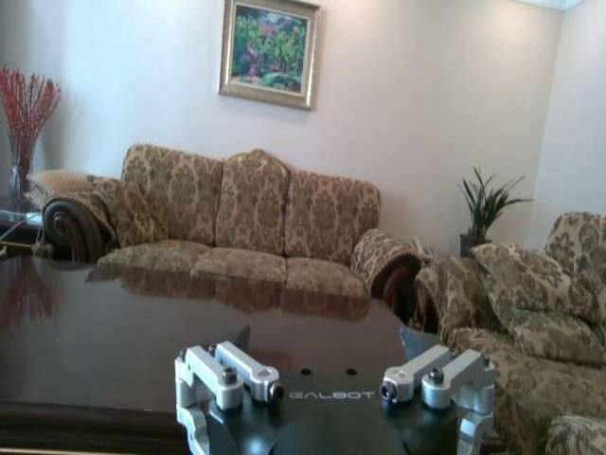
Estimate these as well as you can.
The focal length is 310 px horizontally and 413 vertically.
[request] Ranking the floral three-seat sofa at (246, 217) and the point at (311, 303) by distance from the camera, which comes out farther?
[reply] floral three-seat sofa at (246, 217)
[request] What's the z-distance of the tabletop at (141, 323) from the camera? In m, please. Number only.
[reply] 1.02
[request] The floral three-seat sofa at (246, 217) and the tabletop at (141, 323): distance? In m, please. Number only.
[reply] 1.47
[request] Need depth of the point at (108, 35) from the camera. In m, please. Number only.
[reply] 2.57
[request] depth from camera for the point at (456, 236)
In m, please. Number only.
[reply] 2.93
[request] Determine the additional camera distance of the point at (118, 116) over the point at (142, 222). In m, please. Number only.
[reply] 0.54
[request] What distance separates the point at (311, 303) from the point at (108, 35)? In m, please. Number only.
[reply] 2.53
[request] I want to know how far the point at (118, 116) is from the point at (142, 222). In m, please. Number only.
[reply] 1.01
